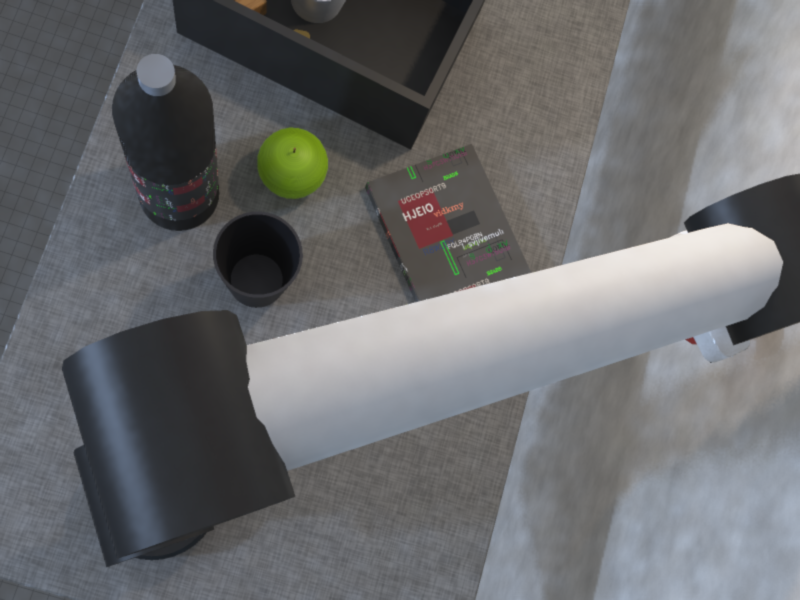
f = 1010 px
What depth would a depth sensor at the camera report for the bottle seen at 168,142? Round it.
88 centimetres
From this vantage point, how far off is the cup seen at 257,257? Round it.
111 centimetres
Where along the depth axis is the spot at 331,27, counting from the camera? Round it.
119 centimetres
